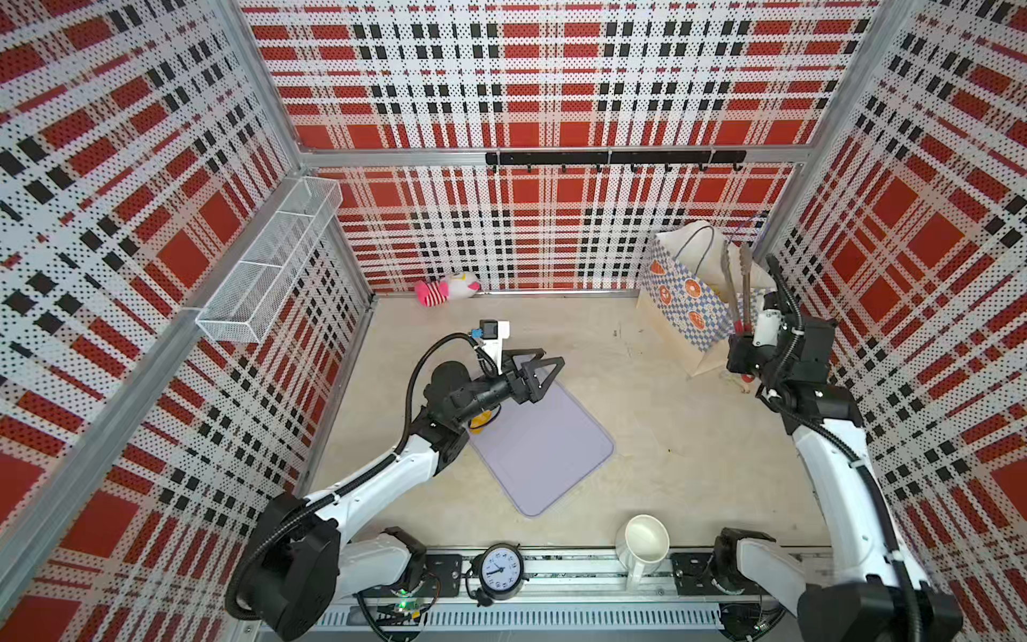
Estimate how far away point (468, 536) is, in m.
0.802
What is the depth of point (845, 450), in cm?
45.5
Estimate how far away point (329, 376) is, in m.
1.069
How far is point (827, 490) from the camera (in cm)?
45.3
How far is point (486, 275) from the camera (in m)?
1.252
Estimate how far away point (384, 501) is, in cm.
50.7
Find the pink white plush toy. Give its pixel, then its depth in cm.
(463, 285), 116.0 cm
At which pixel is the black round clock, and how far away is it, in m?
(497, 573), 0.728 m
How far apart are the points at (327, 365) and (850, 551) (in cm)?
111.5
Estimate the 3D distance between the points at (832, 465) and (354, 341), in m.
1.159
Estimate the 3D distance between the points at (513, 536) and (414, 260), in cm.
80.9
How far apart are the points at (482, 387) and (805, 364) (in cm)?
47.8
